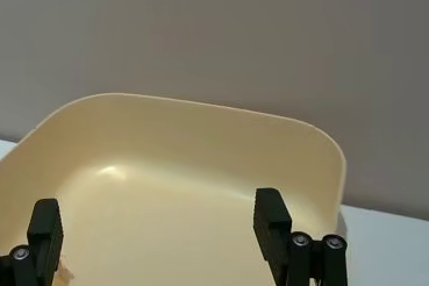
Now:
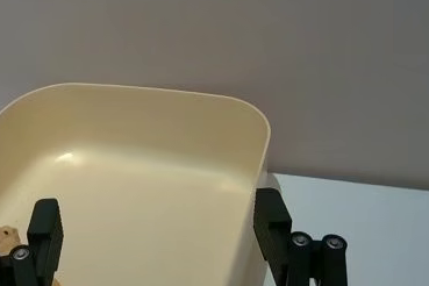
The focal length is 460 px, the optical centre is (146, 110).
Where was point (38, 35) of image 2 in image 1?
[88, 40]
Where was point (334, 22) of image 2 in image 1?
out of view
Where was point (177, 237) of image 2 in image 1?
[232, 271]
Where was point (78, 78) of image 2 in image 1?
[127, 88]
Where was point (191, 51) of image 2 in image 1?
[257, 67]
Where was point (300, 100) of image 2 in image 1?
[378, 127]
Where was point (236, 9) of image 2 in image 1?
[315, 24]
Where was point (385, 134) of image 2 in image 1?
out of view
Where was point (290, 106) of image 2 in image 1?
[365, 133]
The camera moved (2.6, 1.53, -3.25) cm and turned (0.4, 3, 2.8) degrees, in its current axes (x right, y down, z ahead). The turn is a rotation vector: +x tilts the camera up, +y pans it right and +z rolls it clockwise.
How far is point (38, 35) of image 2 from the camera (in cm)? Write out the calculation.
Same point in image 1: (88, 40)
Lens distortion: small
Corrected for the turn = (88, 40) rotated by (-0.4, -3, -2.8) degrees = (60, 46)
Parallax in x = 60 - 38 = 22 px
Pixels from centre = 60 - 146 = -86 px
Depth = (focal length * move right - pixels from centre * move ahead) / parallax = (460 * 2.6 - (-86) * (-3.25)) / 22 = (1196 - 279.5) / 22 = 916.5 / 22 = 41.7 cm
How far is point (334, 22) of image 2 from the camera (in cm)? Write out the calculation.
Same point in image 1: out of view, so can't triangulate
Depth ~ 32.0 cm
